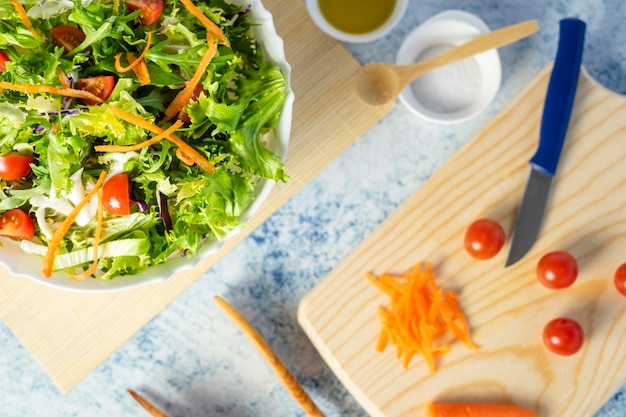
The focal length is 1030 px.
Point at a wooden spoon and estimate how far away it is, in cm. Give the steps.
Location: (401, 76)
Opposite edges: (357, 92), (537, 24)
Size in pixels = sqrt((537 - 357)^2 + (92 - 24)^2) = 192 px
True size: about 14.2 cm
Depth = focal length * true size / size in pixels = 1030 * 14.2 / 192 = 76.2 cm
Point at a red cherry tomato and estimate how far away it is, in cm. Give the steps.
Location: (484, 239)
Opposite edges: (470, 254), (497, 223)
Size in pixels = sqrt((497 - 470)^2 + (254 - 223)^2) = 41 px
True size: about 3.0 cm
Depth = focal length * true size / size in pixels = 1030 * 3.0 / 41 = 75.4 cm
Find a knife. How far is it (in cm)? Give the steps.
Location: (549, 136)
Opposite edges: (511, 264), (577, 20)
Size in pixels = sqrt((577 - 511)^2 + (264 - 20)^2) = 253 px
True size: about 18.7 cm
Depth = focal length * true size / size in pixels = 1030 * 18.7 / 253 = 76.1 cm
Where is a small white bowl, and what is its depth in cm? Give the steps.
Location: (452, 78)
Opposite edges: (447, 11), (452, 122)
Size in pixels = sqrt((452 - 447)^2 + (122 - 11)^2) = 111 px
True size: about 8.5 cm
Depth = focal length * true size / size in pixels = 1030 * 8.5 / 111 = 78.9 cm
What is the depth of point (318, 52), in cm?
76.8
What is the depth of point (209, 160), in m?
0.64
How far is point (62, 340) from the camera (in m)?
0.77
